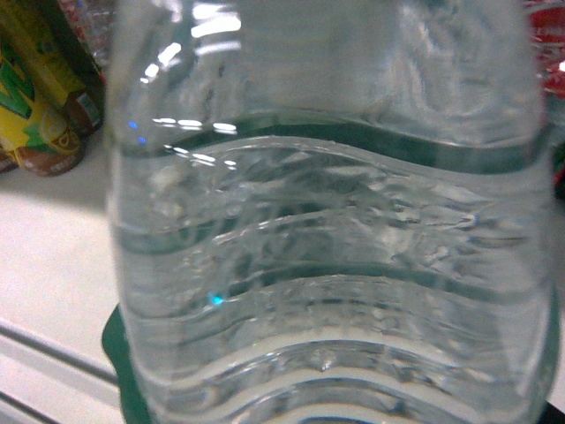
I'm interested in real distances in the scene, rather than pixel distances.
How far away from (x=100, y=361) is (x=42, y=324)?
0.064 metres

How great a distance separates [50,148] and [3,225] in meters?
0.087

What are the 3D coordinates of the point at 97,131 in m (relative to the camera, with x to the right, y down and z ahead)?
(-0.235, -0.109, 0.432)

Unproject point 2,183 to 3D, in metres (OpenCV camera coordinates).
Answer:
(-0.318, -0.041, 0.390)

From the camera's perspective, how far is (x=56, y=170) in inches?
14.80

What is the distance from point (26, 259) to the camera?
304mm

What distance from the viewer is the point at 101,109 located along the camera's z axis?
0.427m

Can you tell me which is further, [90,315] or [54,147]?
[54,147]

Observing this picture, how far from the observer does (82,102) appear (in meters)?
0.401

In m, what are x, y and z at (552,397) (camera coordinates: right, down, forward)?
(0.126, 0.085, 0.168)

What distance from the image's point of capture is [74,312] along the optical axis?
258 mm

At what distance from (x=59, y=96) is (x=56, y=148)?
0.209 feet

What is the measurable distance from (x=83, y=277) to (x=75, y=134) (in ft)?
0.618

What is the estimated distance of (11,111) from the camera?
1.069ft

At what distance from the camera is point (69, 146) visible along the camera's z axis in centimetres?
37.4

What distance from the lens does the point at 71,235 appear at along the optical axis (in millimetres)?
316

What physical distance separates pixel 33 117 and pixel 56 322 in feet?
0.684

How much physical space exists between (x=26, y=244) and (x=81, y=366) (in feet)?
0.496

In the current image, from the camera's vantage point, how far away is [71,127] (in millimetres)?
382
